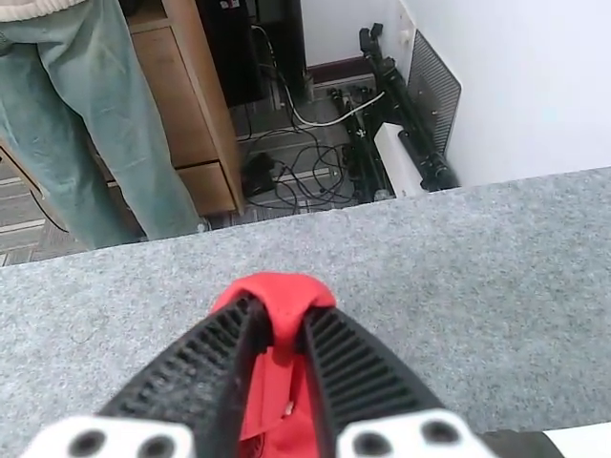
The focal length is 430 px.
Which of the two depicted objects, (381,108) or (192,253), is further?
(381,108)

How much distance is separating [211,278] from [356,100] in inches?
50.50

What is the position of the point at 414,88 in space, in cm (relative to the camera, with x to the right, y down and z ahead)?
(33.2, -40.1, 127.3)

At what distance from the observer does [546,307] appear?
301mm

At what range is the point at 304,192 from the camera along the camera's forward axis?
4.363 ft

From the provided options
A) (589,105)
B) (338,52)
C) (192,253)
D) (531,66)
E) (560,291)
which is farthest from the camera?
(338,52)

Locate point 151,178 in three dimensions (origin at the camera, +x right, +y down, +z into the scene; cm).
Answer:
(-31.8, -9.8, 92.3)

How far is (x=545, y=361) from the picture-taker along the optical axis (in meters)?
0.282

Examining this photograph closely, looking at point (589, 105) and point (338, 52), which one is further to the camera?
point (338, 52)

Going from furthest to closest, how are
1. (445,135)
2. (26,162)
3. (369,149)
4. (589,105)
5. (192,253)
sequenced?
1. (369,149)
2. (445,135)
3. (26,162)
4. (589,105)
5. (192,253)

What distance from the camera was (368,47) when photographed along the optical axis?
1525mm

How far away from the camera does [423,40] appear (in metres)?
1.155

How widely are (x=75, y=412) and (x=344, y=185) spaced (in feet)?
3.579

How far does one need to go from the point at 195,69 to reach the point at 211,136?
0.180m

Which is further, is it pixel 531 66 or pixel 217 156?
pixel 217 156

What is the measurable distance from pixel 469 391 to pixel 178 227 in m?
0.870

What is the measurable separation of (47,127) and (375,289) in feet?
2.518

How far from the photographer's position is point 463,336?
298 mm

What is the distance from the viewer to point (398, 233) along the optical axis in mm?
348

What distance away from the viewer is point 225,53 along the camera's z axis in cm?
139.9

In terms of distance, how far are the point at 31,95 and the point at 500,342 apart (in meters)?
0.839

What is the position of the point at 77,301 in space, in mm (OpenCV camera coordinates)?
(-181, 62, 353)

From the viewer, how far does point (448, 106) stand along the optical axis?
1058 millimetres
